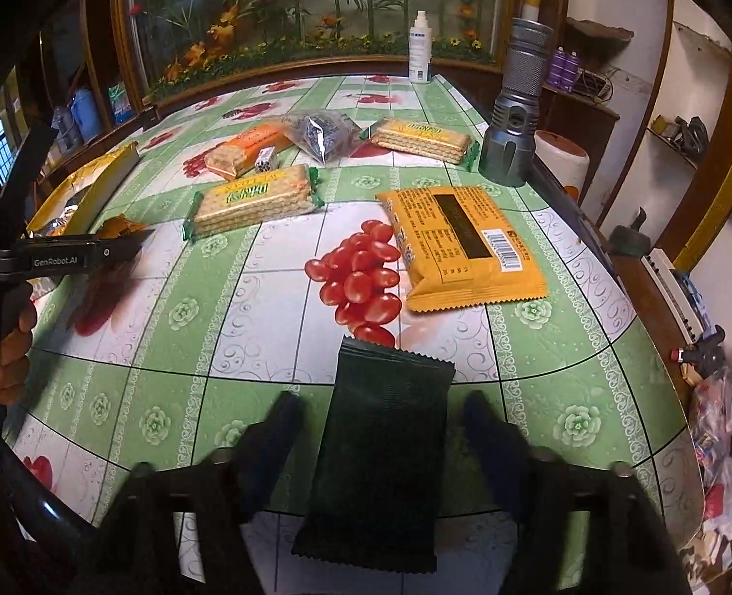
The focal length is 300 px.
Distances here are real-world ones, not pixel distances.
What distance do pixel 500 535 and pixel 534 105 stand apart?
0.271 m

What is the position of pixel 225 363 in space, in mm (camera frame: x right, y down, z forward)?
(-70, 31, 134)

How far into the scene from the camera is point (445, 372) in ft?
0.393

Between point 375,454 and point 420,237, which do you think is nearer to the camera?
point 375,454

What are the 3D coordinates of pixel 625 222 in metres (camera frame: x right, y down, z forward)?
(1.075, -0.342, 0.869)

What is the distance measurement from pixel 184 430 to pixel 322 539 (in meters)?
0.081

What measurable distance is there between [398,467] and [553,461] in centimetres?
5.6

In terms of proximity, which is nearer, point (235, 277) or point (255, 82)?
point (235, 277)

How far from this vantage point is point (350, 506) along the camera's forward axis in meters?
0.088

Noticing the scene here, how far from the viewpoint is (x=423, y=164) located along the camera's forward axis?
0.245 meters

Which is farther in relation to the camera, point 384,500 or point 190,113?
point 190,113

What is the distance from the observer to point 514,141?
0.638 feet

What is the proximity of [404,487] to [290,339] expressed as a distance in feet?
0.279

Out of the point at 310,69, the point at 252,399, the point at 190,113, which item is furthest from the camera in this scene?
the point at 310,69

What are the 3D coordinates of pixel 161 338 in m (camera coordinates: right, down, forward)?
(-0.119, 0.021, 0.143)

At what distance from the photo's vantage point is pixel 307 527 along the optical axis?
0.084 meters

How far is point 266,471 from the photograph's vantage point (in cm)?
7.6

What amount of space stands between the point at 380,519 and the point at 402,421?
0.040 meters

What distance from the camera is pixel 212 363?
0.438 ft

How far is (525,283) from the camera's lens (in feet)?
0.467

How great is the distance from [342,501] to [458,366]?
0.253 ft

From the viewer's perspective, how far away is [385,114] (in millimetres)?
343

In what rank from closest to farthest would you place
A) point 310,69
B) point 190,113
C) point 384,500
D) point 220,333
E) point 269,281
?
point 384,500 < point 220,333 < point 269,281 < point 190,113 < point 310,69
